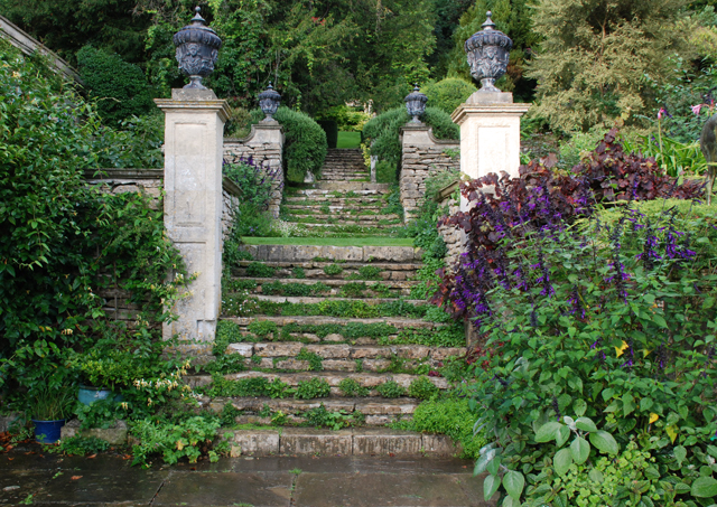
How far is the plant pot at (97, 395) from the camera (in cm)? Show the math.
Opposite edges: (78, 394), (122, 399)
Physical size ≈ 35.5 cm
Size in the image = √((122 - 78)² + (399 - 394)²) = 44 px
Focal length ≈ 510 px
Distance = focal length × physical size / size in the image = 510 × 35.5 / 44 = 411.5 cm
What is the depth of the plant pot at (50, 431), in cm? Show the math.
Opposite edges: (32, 421), (65, 421)
Physical size ≈ 25.5 cm
Size in the image = 65 - 32 = 33 px
Distance = focal length × physical size / size in the image = 510 × 25.5 / 33 = 394.1 cm
